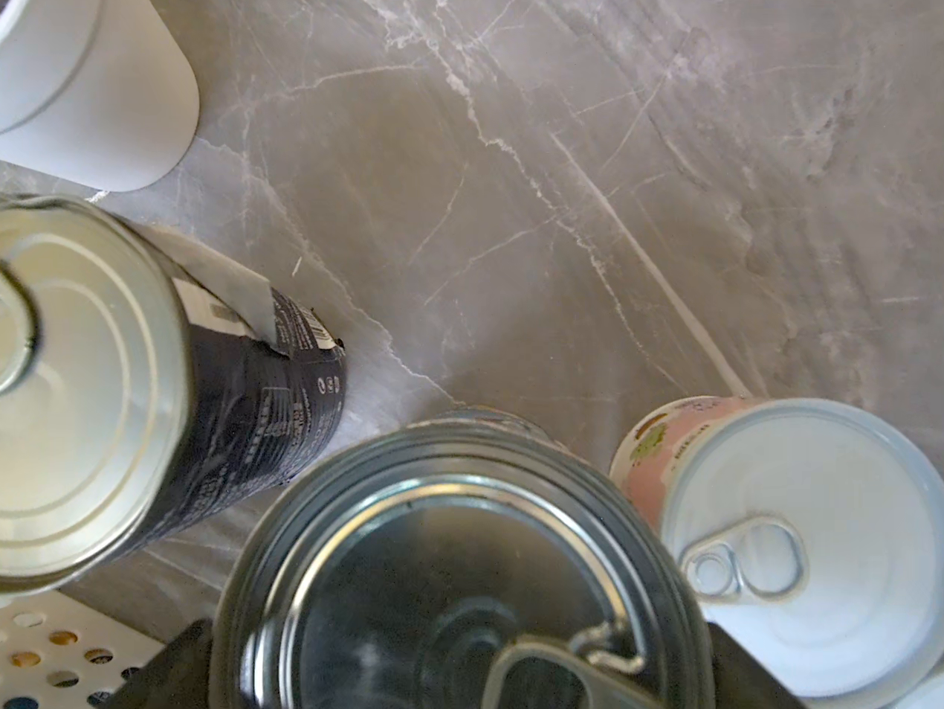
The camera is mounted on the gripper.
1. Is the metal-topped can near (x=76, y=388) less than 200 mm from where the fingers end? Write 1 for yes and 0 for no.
1
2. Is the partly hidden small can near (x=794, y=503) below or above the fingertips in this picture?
Above.
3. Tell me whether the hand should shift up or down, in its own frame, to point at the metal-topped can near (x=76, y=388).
Up.
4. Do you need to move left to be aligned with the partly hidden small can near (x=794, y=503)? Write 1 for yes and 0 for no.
0
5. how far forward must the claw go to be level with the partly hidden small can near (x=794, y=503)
Around 1.6 in.
